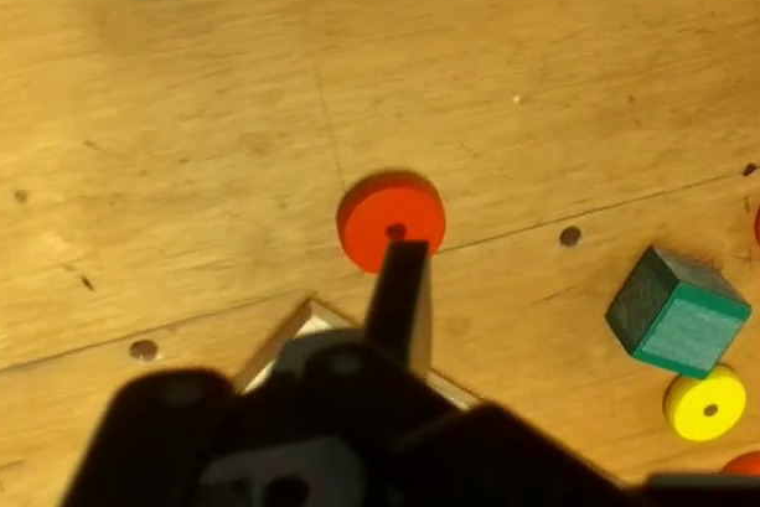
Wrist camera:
If you crop this photo a little at a time from the top edge, which of the green cube at (x=677, y=313) or the yellow disc gets cut off first?
the green cube

The green cube at (x=677, y=313) should sit in the middle of the final image. Adding canvas is not allowed, only trimming: which side, right or left?
left

